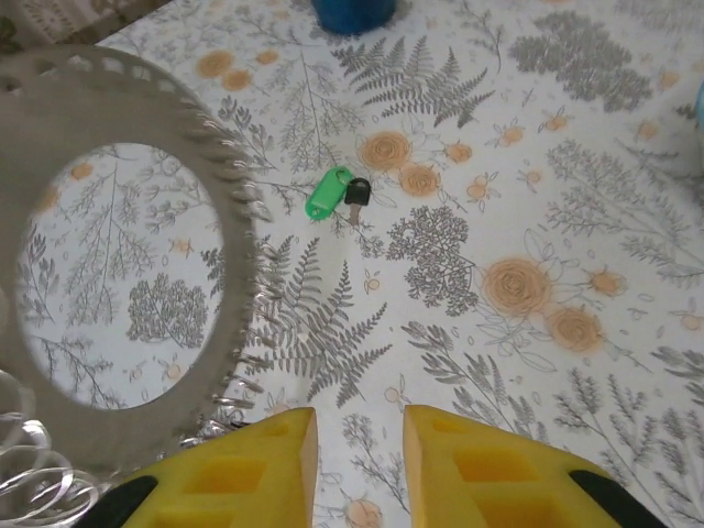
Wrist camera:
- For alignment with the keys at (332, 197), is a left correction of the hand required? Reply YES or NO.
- YES
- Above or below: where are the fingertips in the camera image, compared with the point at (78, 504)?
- above
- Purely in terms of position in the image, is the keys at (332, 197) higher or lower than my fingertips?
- higher
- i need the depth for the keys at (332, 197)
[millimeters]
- around 322 millimeters
